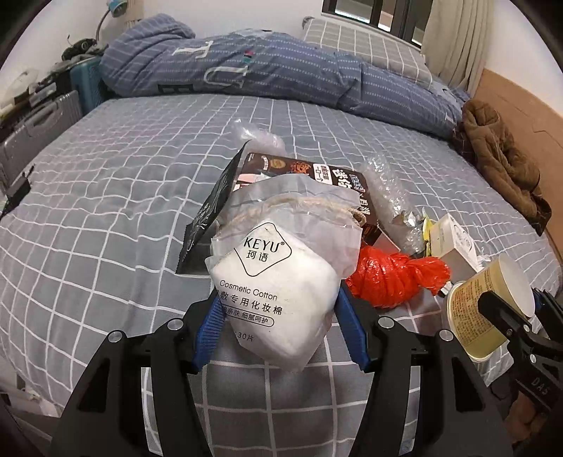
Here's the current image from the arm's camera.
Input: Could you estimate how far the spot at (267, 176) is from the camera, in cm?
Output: 22.0 cm
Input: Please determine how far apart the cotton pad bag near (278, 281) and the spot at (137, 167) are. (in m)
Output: 0.313 m
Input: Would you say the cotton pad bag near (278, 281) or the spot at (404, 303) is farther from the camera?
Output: the spot at (404, 303)
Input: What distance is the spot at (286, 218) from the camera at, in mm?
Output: 120 mm
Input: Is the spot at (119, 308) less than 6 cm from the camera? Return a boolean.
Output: false
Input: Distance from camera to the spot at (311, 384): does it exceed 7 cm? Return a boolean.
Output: true
